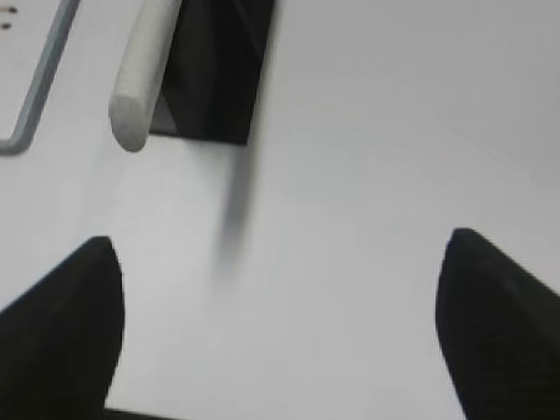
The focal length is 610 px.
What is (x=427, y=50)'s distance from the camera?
0.458 m

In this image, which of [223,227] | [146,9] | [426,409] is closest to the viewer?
[146,9]

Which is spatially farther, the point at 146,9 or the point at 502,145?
the point at 502,145

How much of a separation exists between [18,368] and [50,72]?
1.381 feet

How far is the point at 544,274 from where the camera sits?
40.1cm

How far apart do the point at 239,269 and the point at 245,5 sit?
21.1cm

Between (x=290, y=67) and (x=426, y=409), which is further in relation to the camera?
(x=290, y=67)

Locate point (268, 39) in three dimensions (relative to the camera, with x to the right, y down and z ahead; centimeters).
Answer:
(-0.9, -13.2, 46.4)

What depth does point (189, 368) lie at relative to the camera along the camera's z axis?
38.8cm

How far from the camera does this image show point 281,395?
0.382 meters

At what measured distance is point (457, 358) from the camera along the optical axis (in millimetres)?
114

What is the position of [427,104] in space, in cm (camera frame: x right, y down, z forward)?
(10.8, -7.8, 44.2)

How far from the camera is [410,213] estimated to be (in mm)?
415

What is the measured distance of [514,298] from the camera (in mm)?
92

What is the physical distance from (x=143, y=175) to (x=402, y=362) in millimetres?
211

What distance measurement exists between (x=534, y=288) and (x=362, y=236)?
0.316 meters

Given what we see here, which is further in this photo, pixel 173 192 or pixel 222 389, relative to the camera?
pixel 173 192

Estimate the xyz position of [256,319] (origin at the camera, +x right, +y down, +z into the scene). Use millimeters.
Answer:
(-14, 69, 395)

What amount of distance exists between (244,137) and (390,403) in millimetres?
197

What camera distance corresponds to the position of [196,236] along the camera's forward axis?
0.413 m

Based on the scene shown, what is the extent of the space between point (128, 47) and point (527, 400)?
256 millimetres

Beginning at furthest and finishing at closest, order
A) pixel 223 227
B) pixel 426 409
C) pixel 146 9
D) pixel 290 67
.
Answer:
pixel 290 67, pixel 223 227, pixel 426 409, pixel 146 9

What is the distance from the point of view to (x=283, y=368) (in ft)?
1.267
